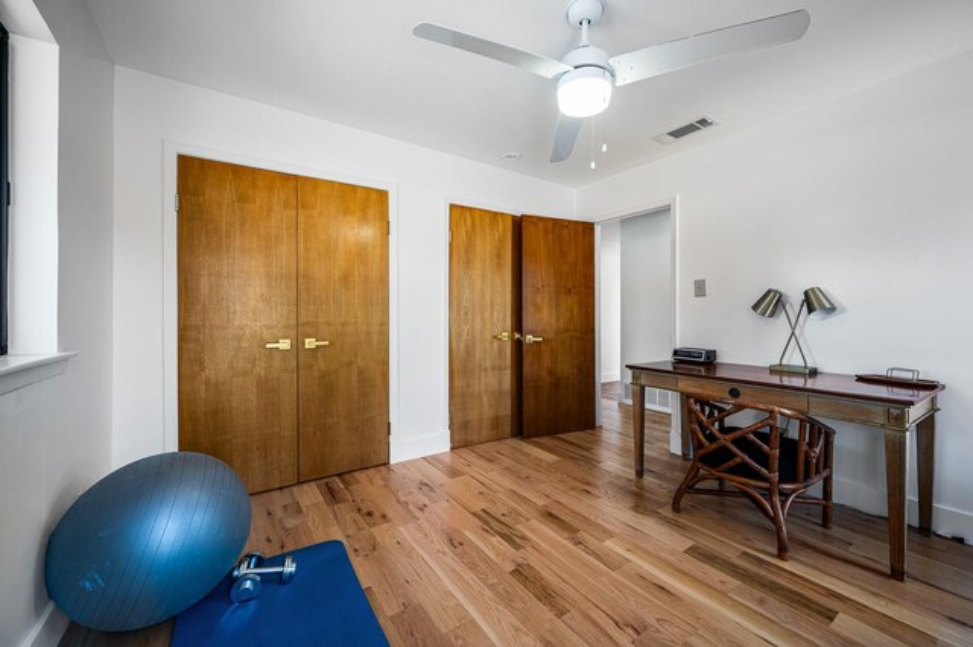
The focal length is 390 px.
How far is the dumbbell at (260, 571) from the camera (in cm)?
157.2
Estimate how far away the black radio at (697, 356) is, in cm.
290.6
